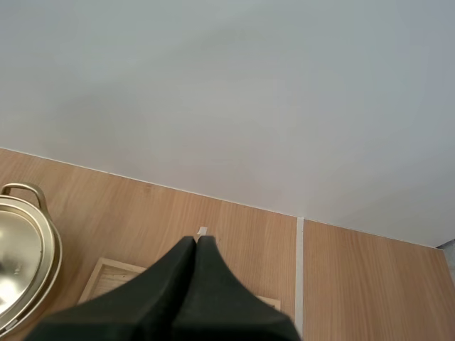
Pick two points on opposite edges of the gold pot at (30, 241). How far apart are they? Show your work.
Real size ≈ 15.7 cm
Opposite edges: (30, 184), (30, 315)
Size in pixels = 315 - 184 = 131 px
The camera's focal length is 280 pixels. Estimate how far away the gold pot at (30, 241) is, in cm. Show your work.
Depth = focal length · real size / size in pixels = 280 · 15.7 / 131 = 33.6 cm
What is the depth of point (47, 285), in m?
0.311
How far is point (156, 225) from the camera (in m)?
0.446
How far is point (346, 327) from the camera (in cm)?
39.7
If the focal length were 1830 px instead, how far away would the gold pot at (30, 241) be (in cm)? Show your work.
Depth = focal length · real size / size in pixels = 1830 · 15.7 / 131 = 219.3 cm
